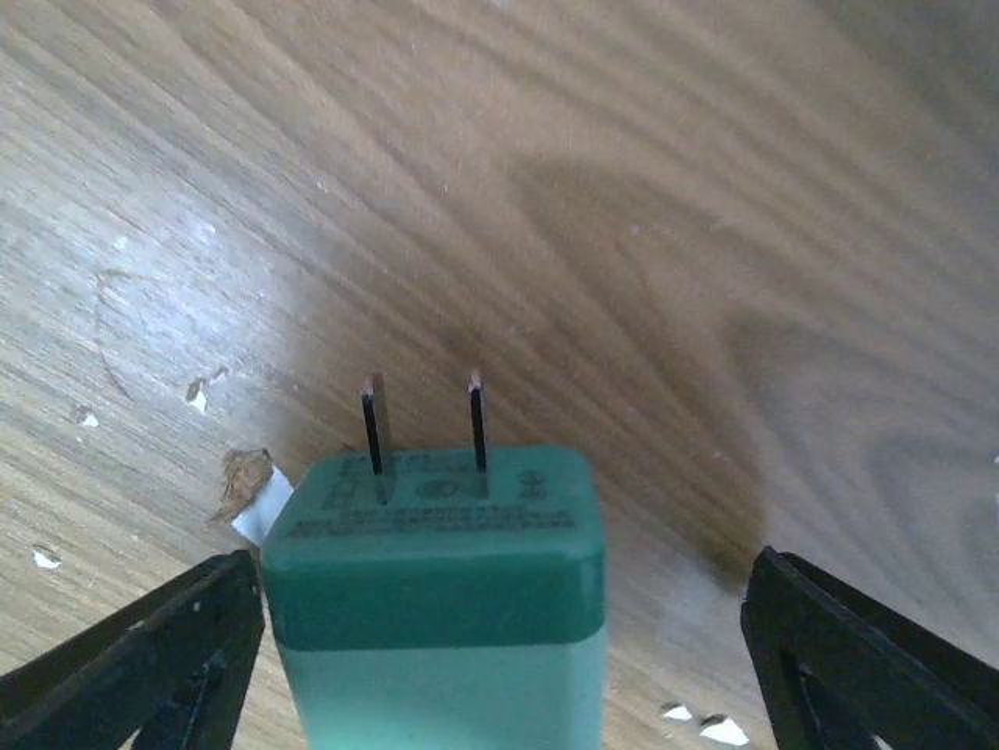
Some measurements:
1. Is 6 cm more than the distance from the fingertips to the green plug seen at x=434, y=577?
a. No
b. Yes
b.
